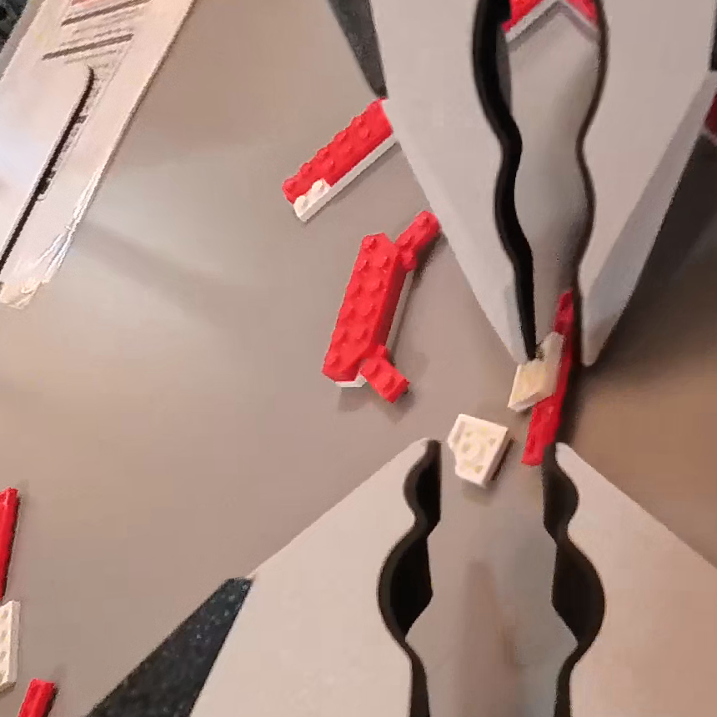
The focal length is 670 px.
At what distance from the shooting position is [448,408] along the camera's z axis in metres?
0.19

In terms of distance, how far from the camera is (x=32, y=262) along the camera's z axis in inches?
16.14

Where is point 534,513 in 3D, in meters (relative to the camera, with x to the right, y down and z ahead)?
(0.043, 0.037, 0.154)

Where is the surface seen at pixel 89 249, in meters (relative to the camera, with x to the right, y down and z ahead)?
(-0.124, -0.045, 0.375)

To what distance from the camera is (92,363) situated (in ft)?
1.05

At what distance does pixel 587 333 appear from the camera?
0.15m

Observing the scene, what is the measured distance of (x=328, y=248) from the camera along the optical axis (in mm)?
257

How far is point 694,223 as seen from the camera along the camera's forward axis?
168 mm

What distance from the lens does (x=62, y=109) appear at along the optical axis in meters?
0.48

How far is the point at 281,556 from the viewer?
99 mm

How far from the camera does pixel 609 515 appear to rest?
10.0 centimetres
